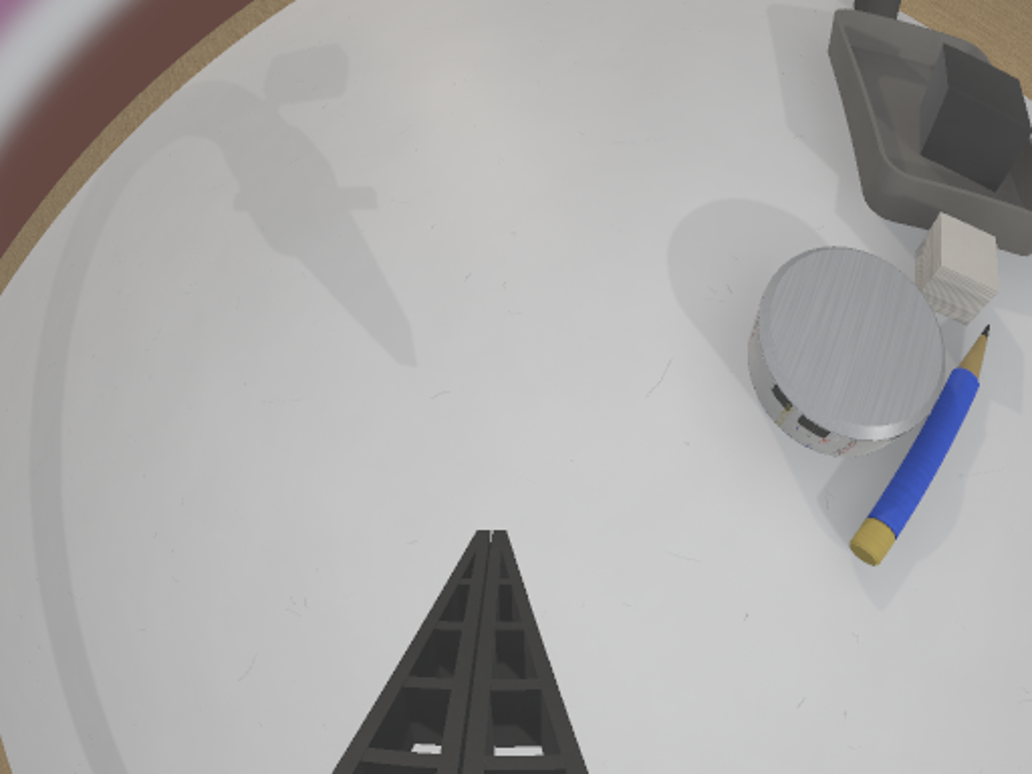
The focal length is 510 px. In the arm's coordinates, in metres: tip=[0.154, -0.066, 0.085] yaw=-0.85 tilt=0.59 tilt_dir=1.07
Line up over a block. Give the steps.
Block: pixel (956, 269)
Spot straight below the gripper: (538, 558)
Gap right in the picture ≈ 0.201 m
Gap up in the picture ≈ 0.096 m
Picture right, in the arm's axes = (cos(yaw), sin(yaw)) = (cos(-0.85), sin(-0.85)) = (0.660, -0.751)
Picture up, in the arm's axes = (-sin(yaw), cos(yaw)) = (0.751, 0.660)
Move = gap right * picture right + gap up * picture up = 0.201 * (0.660, -0.751) + 0.096 * (0.751, 0.660) = (0.205, -0.088) m
Target = tip + move = (0.154, -0.066) + (0.205, -0.088) = (0.359, -0.154) m
Distance to move = sqrt(0.205^2 + (-0.088)^2) = 0.223 m
Lined up to begin with (within 0.02 m)? 0.223 >= 0.02, so no
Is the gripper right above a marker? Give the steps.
Marker: pixel (922, 460)
Spot straight below the gripper: (538, 558)
Gap right in the picture ≈ 0.163 m
Gap up in the picture ≈ 0.019 m
Picture right, in the arm's axes = (cos(yaw), sin(yaw)) = (cos(-0.85), sin(-0.85)) = (0.660, -0.751)
Picture up, in the arm's axes = (-sin(yaw), cos(yaw)) = (0.751, 0.660)
Move = gap right * picture right + gap up * picture up = 0.163 * (0.660, -0.751) + 0.019 * (0.751, 0.660) = (0.122, -0.110) m
Target = tip + move = (0.154, -0.066) + (0.122, -0.110) = (0.276, -0.176) m
Distance to move = sqrt(0.122^2 + (-0.110)^2) = 0.164 m
Lined up (within 0.02 m)? 0.164 >= 0.02, so no
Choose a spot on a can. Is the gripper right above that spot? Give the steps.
Can: pixel (845, 351)
Spot straight below the gripper: (538, 558)
Gap right in the picture ≈ 0.129 m
Gap up in the picture ≈ 0.062 m
Picture right, in the arm's axes = (cos(yaw), sin(yaw)) = (cos(-0.85), sin(-0.85)) = (0.660, -0.751)
Picture up, in the arm's axes = (-sin(yaw), cos(yaw)) = (0.751, 0.660)
Move = gap right * picture right + gap up * picture up = 0.129 * (0.660, -0.751) + 0.062 * (0.751, 0.660) = (0.132, -0.056) m
Target = tip + move = (0.154, -0.066) + (0.132, -0.056) = (0.286, -0.122) m
Distance to move = sqrt(0.132^2 + (-0.056)^2) = 0.143 m
Lined up (within 0.02 m)? 0.143 >= 0.02, so no
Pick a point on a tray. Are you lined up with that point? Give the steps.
Tray: pixel (897, 109)
Spot straight below the gripper: (538, 558)
Gap right in the picture ≈ 0.252 m
Gap up in the picture ≈ 0.238 m
Picture right, in the arm's axes = (cos(yaw), sin(yaw)) = (cos(-0.85), sin(-0.85)) = (0.660, -0.751)
Picture up, in the arm's axes = (-sin(yaw), cos(yaw)) = (0.751, 0.660)
Move = gap right * picture right + gap up * picture up = 0.252 * (0.660, -0.751) + 0.238 * (0.751, 0.660) = (0.345, -0.032) m
Target = tip + move = (0.154, -0.066) + (0.345, -0.032) = (0.499, -0.098) m
Distance to move = sqrt(0.345^2 + (-0.032)^2) = 0.346 m
Lined up (within 0.02 m)? 0.346 >= 0.02, so no
